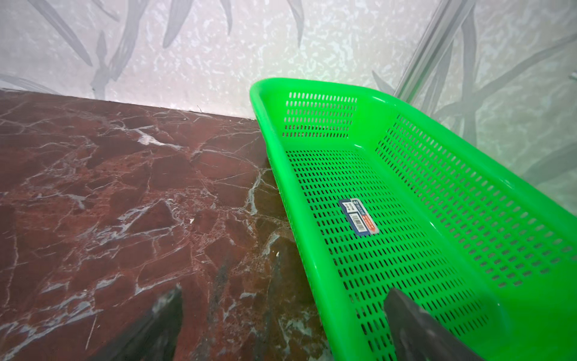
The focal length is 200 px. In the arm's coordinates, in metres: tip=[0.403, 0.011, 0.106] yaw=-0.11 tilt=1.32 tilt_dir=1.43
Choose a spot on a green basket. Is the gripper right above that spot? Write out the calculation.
Green basket: pixel (312, 274)
Going straight down, the gripper lands at: (261, 351)
Error right in the picture ≈ 0.018 m
Error up in the picture ≈ 0.012 m
Picture right, in the arm's axes = (cos(yaw), sin(yaw)) = (cos(-0.11), sin(-0.11)) = (0.994, -0.110)
Picture up, in the arm's axes = (-sin(yaw), cos(yaw)) = (0.110, 0.994)
Move = error right * picture right + error up * picture up = 0.018 * (0.994, -0.110) + 0.012 * (0.110, 0.994) = (0.019, 0.010) m
New position = tip + move = (0.403, 0.011) + (0.019, 0.010) = (0.422, 0.021) m
Length of the move = sqrt(0.019^2 + 0.010^2) = 0.021 m
Lined up (within 0.02 m)? 0.021 >= 0.02, so no
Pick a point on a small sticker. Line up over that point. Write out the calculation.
Small sticker: pixel (359, 217)
Going straight down, the gripper lands at: (261, 351)
Error right in the picture ≈ 0.120 m
Error up in the picture ≈ 0.133 m
Picture right, in the arm's axes = (cos(yaw), sin(yaw)) = (cos(-0.11), sin(-0.11)) = (0.994, -0.110)
Picture up, in the arm's axes = (-sin(yaw), cos(yaw)) = (0.110, 0.994)
Move = error right * picture right + error up * picture up = 0.120 * (0.994, -0.110) + 0.133 * (0.110, 0.994) = (0.134, 0.119) m
New position = tip + move = (0.403, 0.011) + (0.134, 0.119) = (0.537, 0.130) m
Length of the move = sqrt(0.134^2 + 0.119^2) = 0.179 m
Lined up before the move (within 0.02 m)? 0.179 >= 0.02, so no
